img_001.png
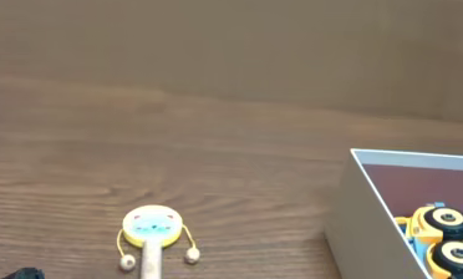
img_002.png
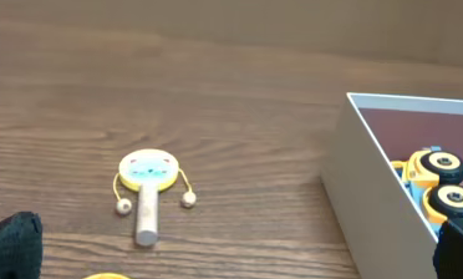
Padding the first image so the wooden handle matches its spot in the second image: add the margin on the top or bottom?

bottom

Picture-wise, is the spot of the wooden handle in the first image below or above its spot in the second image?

below

